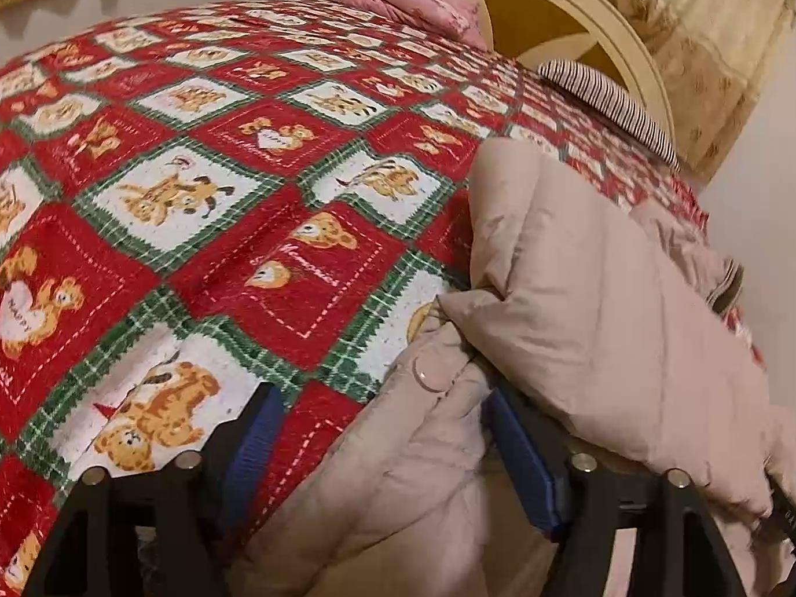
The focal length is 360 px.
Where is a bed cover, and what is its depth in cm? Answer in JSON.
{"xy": [166, 213], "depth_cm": 14.9}
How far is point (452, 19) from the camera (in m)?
0.897
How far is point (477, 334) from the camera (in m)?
0.123
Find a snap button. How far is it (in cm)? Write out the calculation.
Position in the image: (430, 372)
Endpoints: (415, 358), (446, 390)
Size in pixels = sqrt((446 - 415)^2 + (390 - 358)^2) = 45 px
Physical size ≈ 1.5 cm
Depth = focal length * physical size / size in pixels = 360 * 1.5 / 45 = 12.0 cm
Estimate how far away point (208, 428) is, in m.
0.099
